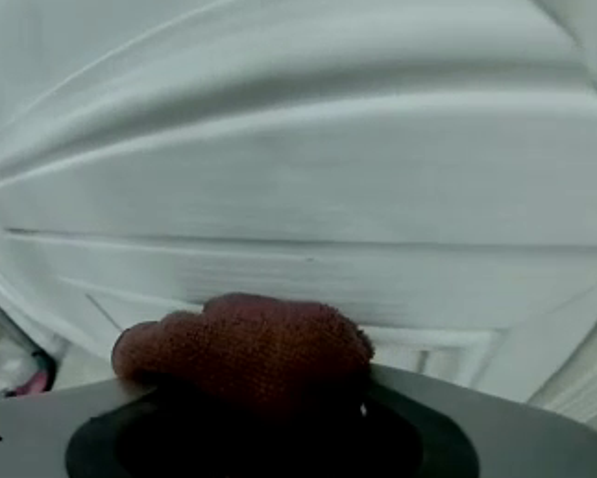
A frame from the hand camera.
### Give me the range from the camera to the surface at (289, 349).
Maybe 8.7 centimeters.

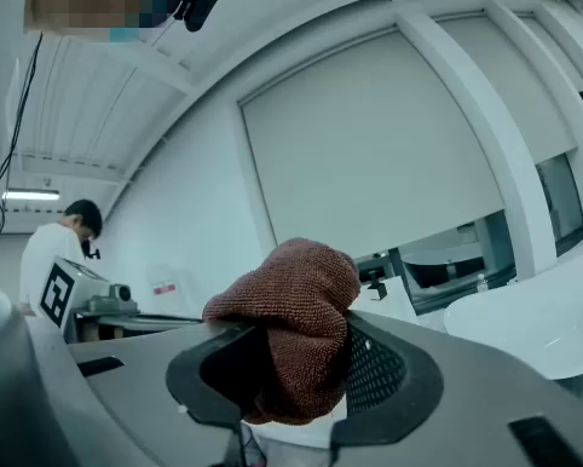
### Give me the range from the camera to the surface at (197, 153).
Maybe 155.0 centimeters.

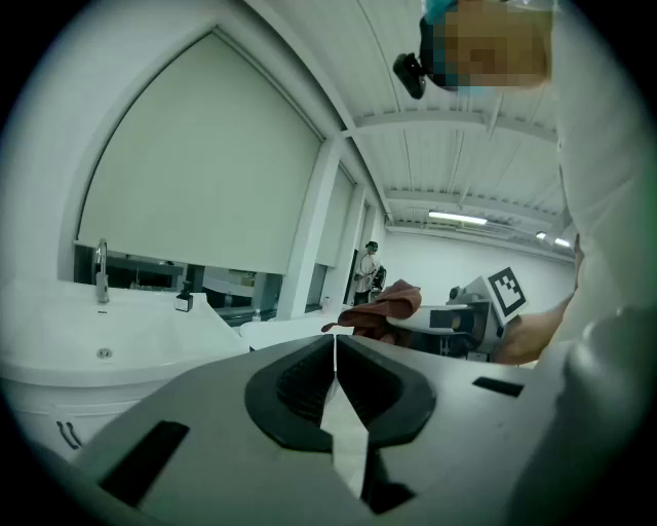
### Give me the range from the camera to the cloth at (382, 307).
Maybe 17.6 centimeters.

